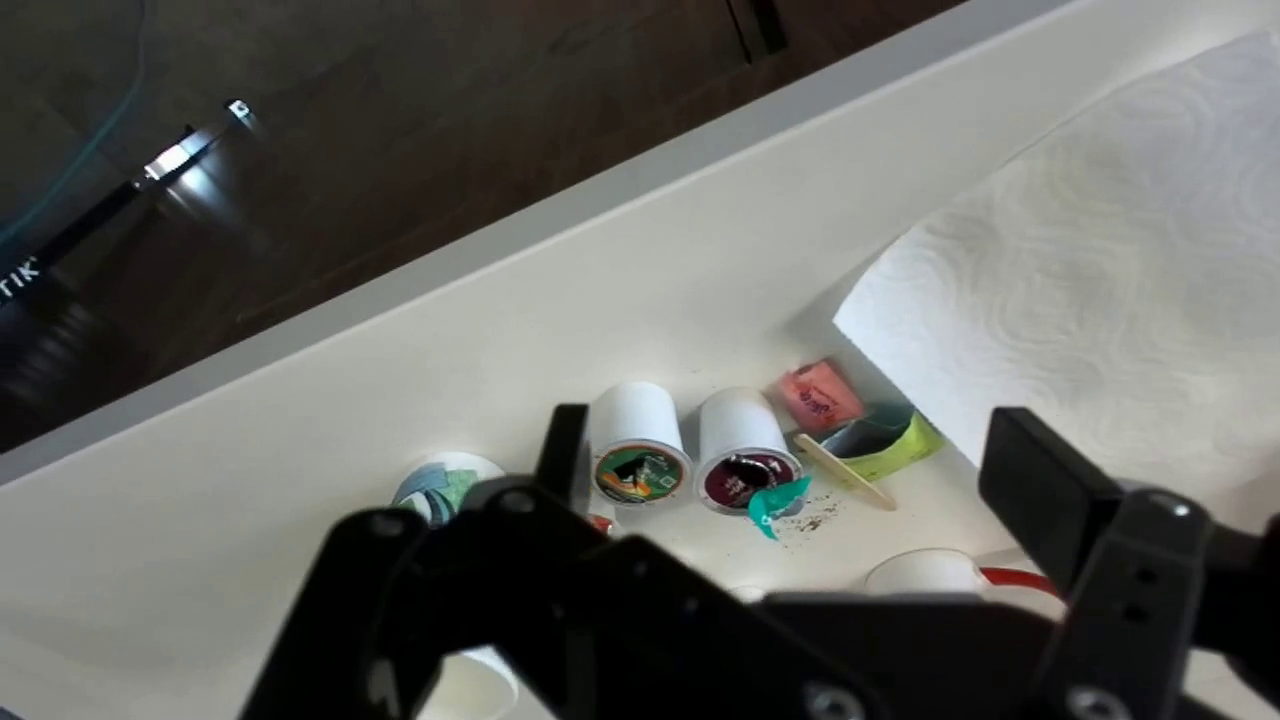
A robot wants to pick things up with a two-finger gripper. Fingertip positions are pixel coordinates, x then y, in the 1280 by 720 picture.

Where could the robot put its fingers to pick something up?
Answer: [[686, 509], [747, 385]]

